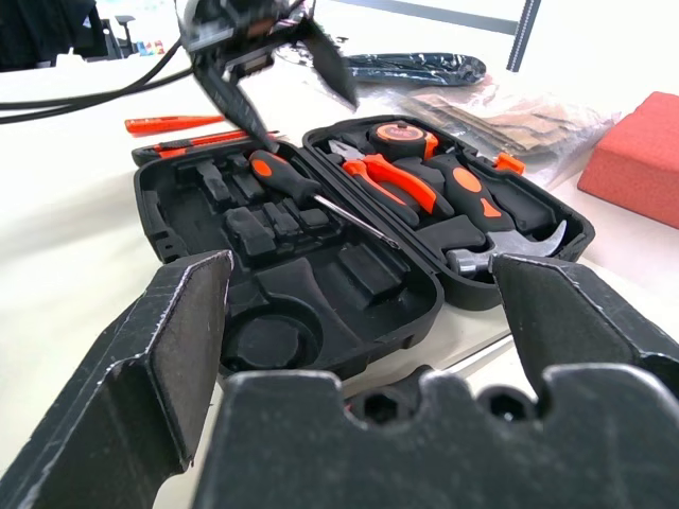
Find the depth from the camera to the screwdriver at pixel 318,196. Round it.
0.31 metres.
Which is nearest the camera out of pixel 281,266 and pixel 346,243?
Pixel 281,266.
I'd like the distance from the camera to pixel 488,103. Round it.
0.54 metres.
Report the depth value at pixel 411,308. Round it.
0.26 metres.
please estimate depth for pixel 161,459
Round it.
0.06 metres.
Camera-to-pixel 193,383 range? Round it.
0.07 metres.
